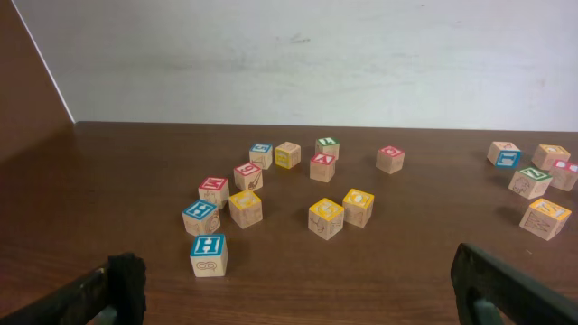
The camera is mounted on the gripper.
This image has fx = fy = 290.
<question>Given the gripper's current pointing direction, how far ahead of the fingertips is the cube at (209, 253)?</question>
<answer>14.2 centimeters</answer>
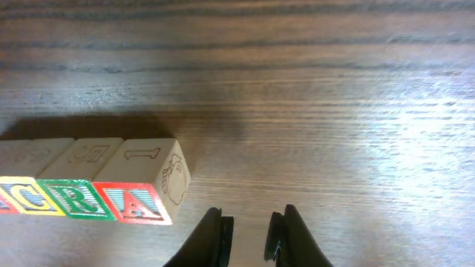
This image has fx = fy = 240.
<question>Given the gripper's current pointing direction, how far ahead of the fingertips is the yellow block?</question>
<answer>1.9 centimeters</answer>
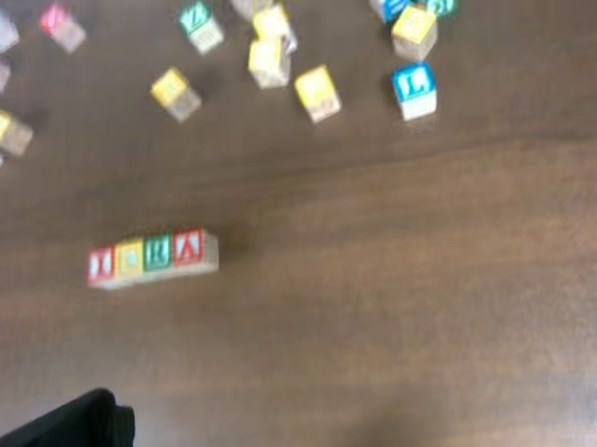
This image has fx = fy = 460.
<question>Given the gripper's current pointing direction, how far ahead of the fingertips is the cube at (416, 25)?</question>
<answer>39.5 centimeters</answer>
